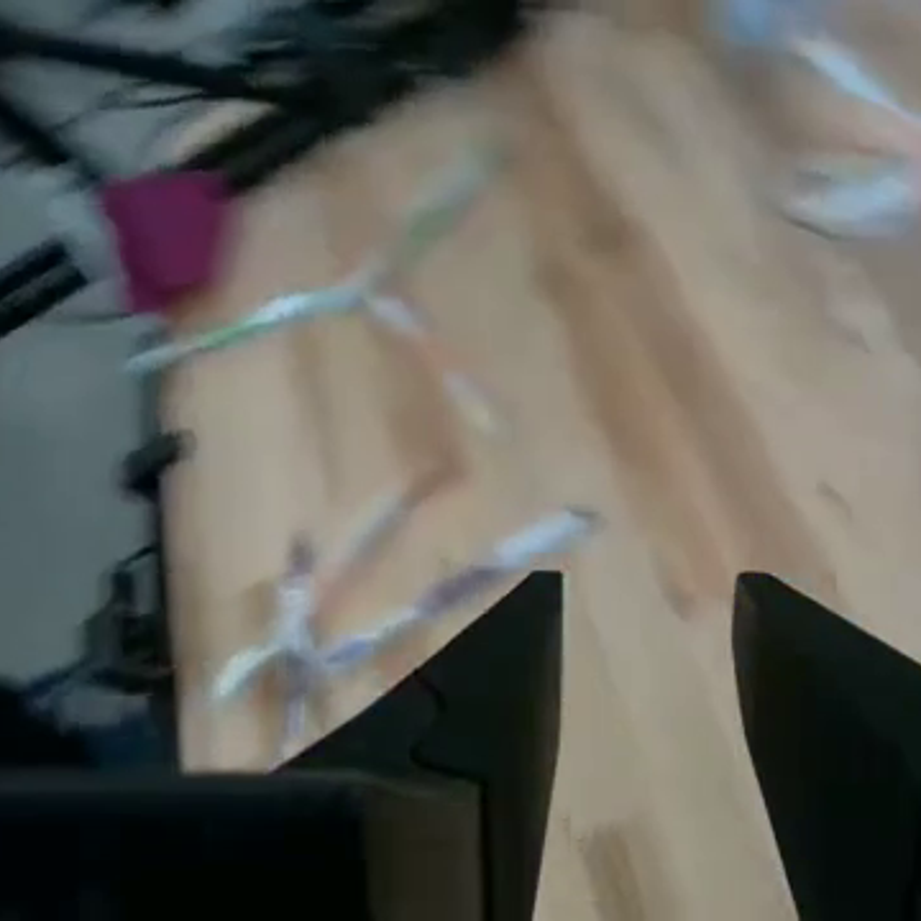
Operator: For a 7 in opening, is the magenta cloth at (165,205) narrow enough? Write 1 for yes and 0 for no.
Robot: 1
